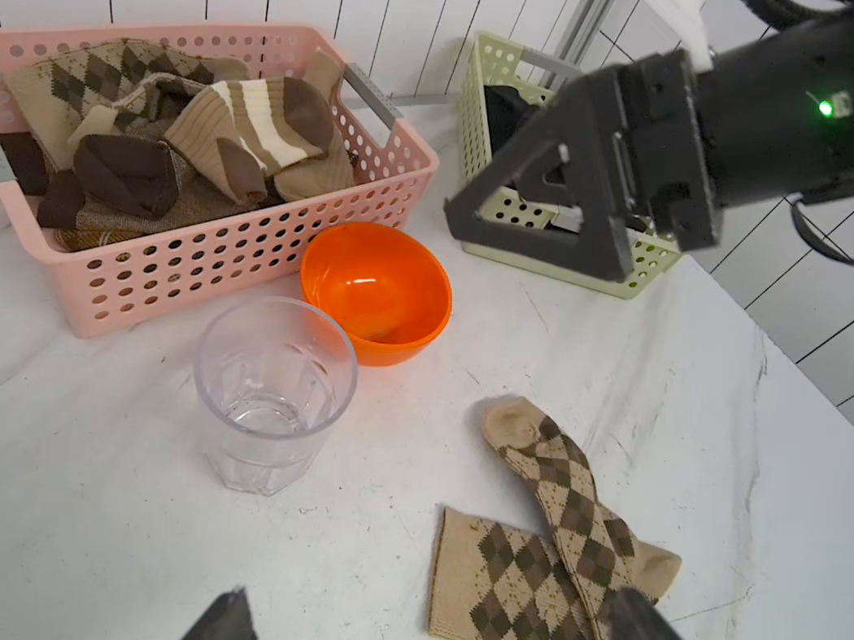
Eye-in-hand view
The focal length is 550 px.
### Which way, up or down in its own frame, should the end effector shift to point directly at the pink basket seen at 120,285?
In the end effector's frame, pointing straight at the pink basket seen at 120,285 requires the gripper to move down.

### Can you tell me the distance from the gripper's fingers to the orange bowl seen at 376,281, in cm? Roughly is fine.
roughly 35 cm

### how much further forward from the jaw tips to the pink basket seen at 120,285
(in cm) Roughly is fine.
About 24 cm, forward only.

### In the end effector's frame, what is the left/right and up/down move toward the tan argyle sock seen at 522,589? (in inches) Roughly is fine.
The sideways and vertical offset from the gripper's axis to the tan argyle sock seen at 522,589 is 3 in right and 9 in down.

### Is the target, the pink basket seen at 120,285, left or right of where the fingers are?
left

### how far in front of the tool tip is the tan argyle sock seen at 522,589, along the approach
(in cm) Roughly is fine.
17 cm in the pointing direction.

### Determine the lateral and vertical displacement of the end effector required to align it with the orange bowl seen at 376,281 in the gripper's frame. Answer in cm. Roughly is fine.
In the tool frame, pointing the fingers straight at the orange bowl seen at 376,281 calls for a shift of 3 cm left and 10 cm down.

